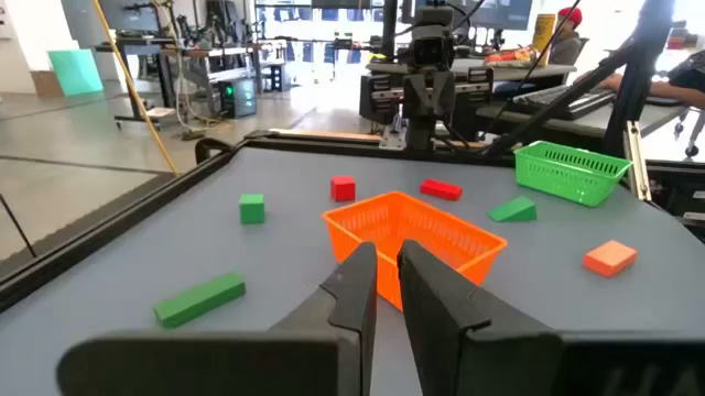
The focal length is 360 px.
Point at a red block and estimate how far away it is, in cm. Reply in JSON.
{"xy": [434, 187], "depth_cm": 55.6}
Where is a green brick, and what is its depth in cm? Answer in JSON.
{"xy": [209, 295], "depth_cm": 31.9}
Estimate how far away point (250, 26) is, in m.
4.75
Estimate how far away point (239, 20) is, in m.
4.71
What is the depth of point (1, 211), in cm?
220.8
